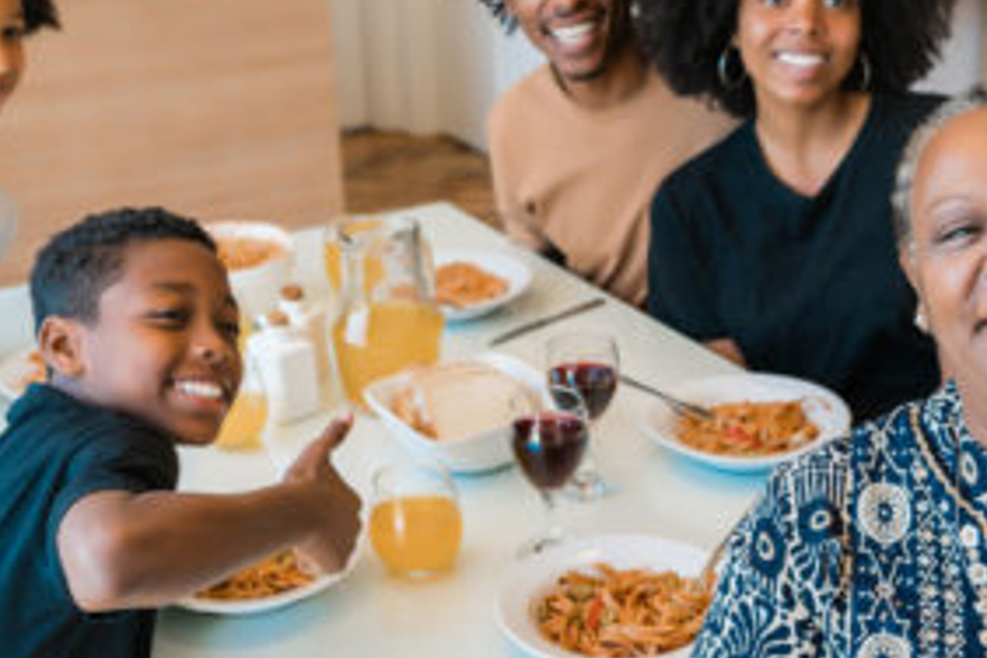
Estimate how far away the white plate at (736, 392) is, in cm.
184.0
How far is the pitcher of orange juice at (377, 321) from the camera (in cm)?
192.8
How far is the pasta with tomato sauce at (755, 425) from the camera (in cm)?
177.8
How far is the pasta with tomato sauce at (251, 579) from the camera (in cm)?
149.6
